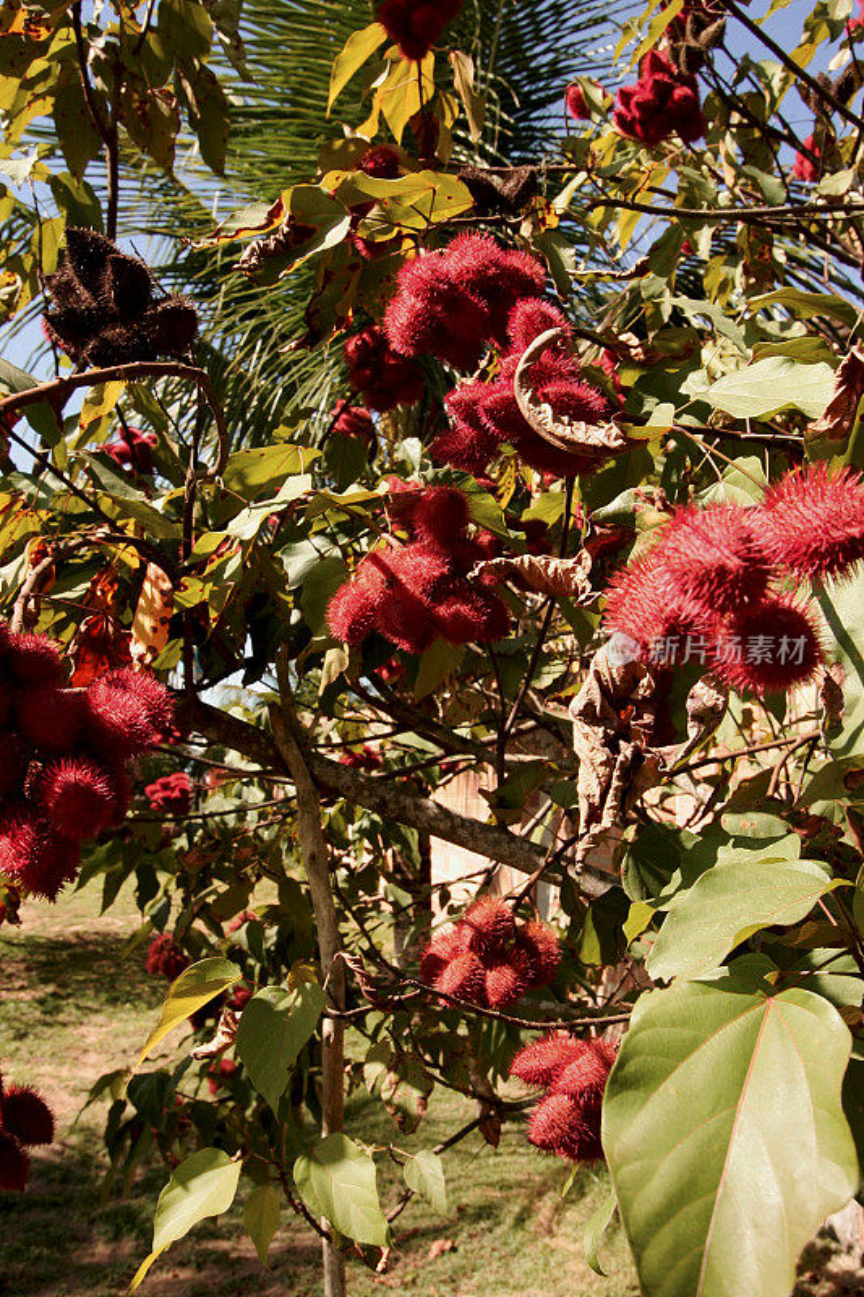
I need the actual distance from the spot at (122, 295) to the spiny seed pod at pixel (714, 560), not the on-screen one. around 32.6cm
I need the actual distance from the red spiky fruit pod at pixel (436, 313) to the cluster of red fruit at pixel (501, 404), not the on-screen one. around 6.7cm
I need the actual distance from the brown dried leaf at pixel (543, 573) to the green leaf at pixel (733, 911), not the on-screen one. around 18.1cm
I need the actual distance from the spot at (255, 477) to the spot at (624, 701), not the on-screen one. around 22.7cm
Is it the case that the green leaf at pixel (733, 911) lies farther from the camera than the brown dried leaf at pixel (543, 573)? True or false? false
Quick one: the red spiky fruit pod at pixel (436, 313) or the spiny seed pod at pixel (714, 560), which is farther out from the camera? the red spiky fruit pod
